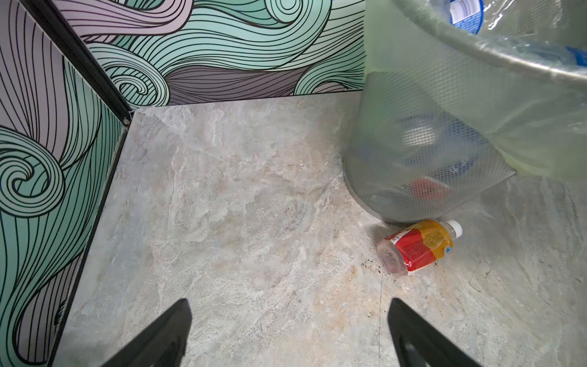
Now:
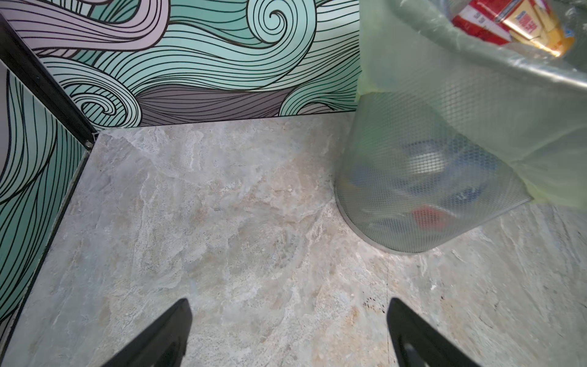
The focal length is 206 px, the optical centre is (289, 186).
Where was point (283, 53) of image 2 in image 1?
[299, 32]
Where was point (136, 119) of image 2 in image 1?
[165, 98]
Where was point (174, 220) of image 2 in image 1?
[200, 187]
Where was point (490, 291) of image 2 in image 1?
[484, 261]
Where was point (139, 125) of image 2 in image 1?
[168, 104]
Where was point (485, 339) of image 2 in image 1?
[471, 300]
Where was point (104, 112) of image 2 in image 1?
[138, 92]
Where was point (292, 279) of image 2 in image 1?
[299, 240]
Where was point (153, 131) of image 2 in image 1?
[180, 110]
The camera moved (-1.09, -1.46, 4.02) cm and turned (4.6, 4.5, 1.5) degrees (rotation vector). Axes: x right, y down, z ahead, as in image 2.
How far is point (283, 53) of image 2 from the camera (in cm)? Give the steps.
Same point in image 1: (299, 32)
Lens distortion: small, but non-square pixels can throw off triangulation
Depth: about 43.6 cm
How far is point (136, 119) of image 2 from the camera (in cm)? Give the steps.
Same point in image 1: (165, 98)
Lens distortion: small
Corrected for the turn = (165, 98) rotated by (-4.6, -4.5, -1.5) degrees = (144, 116)
Parallax in x = 144 - 136 = 8 px, too small to triangulate
Depth: about 46.5 cm
